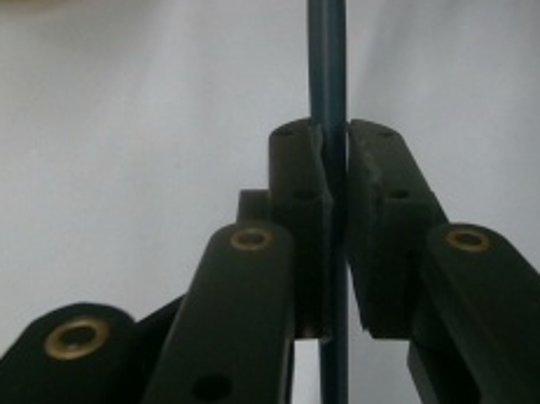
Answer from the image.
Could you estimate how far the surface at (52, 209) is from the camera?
about 18.3 centimetres

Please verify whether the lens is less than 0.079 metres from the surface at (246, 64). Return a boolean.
false

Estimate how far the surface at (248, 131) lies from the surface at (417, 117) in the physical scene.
about 6.3 centimetres

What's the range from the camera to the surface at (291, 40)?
about 19.8 centimetres

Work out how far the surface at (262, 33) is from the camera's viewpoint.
about 20.0 centimetres

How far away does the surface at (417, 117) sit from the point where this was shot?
about 18.8 centimetres

